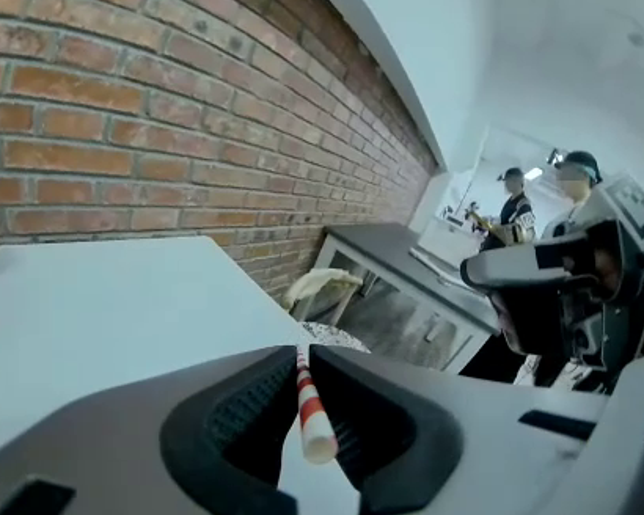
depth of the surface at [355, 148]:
0.980 m.
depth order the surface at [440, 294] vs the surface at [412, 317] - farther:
The surface at [412, 317].
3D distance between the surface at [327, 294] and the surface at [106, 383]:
1.548 m.
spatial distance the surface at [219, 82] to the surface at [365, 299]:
2.205 m.
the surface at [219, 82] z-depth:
0.406 m.
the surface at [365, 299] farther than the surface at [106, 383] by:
2.158 m.
